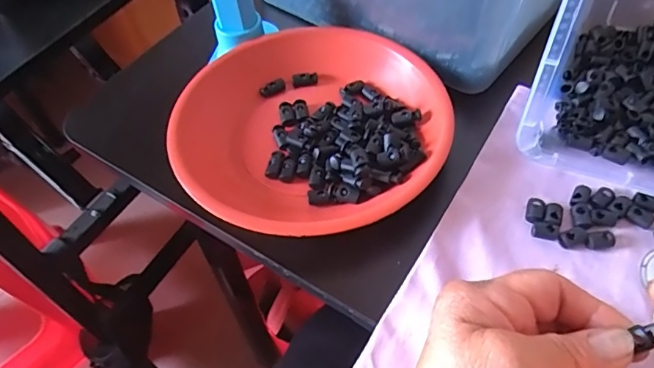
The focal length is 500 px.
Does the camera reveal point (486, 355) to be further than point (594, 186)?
No

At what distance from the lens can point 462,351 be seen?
19.5 centimetres

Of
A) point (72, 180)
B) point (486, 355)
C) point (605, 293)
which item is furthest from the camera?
point (72, 180)

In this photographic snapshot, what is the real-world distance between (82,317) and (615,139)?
65.3 cm

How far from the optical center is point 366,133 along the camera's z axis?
34.7 cm

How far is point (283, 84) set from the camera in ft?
1.33

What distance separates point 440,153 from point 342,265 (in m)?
0.10

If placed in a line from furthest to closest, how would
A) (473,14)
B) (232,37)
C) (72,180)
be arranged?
(72,180) > (232,37) > (473,14)

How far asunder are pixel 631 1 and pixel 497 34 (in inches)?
5.25

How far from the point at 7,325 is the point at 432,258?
124.0cm

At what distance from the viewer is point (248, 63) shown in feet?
1.30

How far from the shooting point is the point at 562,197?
0.33 m

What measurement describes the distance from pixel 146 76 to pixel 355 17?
0.20 meters

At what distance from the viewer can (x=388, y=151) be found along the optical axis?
1.074 feet

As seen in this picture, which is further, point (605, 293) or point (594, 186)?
point (594, 186)

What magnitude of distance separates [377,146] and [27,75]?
353 millimetres

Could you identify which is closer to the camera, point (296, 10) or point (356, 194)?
point (356, 194)

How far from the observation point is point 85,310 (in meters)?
0.66

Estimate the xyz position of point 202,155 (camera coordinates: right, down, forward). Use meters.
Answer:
(-0.086, -0.020, 0.347)

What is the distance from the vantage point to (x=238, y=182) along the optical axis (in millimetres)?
346

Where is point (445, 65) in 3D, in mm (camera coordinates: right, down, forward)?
(90, -90, 381)

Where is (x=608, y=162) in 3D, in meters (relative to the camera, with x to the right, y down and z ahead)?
(0.184, -0.014, 0.326)

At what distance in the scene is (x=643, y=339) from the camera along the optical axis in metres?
0.21
